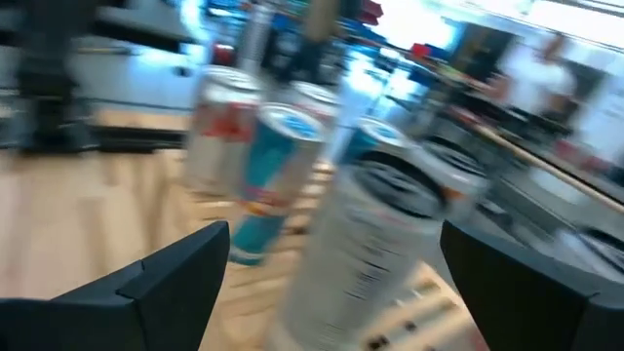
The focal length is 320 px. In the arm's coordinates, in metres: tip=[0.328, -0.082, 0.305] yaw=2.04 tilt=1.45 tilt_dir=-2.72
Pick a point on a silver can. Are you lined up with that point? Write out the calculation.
Silver can: pixel (230, 97)
Where the gripper would land if lowered straight down: below the image
Error right in the image ~ -0.075 m
Error up in the image ~ 0.194 m
Image right, in the arm's axes = (cos(yaw), sin(yaw)) = (cos(2.04), sin(2.04)) = (-0.452, 0.892)
Image up, in the arm's axes = (-sin(yaw), cos(yaw)) = (-0.892, -0.452)
Move = error right * image right + error up * image up = -0.075 * (-0.452, 0.892) + 0.194 * (-0.892, -0.452) = (-0.139, -0.155) m
New position = tip + move = (0.328, -0.082) + (-0.139, -0.155) = (0.189, -0.237) m
Distance to move = sqrt((-0.139)**2 + (-0.155)**2) = 0.208 m
Lined up (within 0.02 m)? 0.208 >= 0.02, so no
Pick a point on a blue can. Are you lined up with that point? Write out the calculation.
Blue can: pixel (289, 136)
Where the gripper would land if lowered straight down: below the image
Error right in the image ~ -0.020 m
Error up in the image ~ 0.112 m
Image right, in the arm's axes = (cos(yaw), sin(yaw)) = (cos(2.04), sin(2.04)) = (-0.452, 0.892)
Image up, in the arm's axes = (-sin(yaw), cos(yaw)) = (-0.892, -0.452)
Move = error right * image right + error up * image up = -0.020 * (-0.452, 0.892) + 0.112 * (-0.892, -0.452) = (-0.091, -0.068) m
New position = tip + move = (0.328, -0.082) + (-0.091, -0.068) = (0.237, -0.150) m
Distance to move = sqrt((-0.091)**2 + (-0.068)**2) = 0.114 m
Lined up (within 0.02 m)? 0.114 >= 0.02, so no
